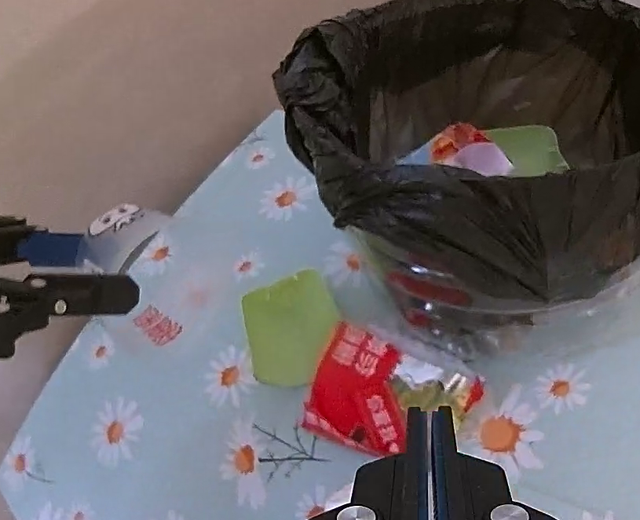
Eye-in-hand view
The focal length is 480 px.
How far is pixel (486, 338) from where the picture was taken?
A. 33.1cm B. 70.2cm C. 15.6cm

A

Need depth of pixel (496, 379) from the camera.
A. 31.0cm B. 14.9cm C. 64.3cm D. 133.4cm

A

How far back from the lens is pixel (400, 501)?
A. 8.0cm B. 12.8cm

A

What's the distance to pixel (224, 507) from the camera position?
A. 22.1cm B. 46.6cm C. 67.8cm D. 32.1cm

D

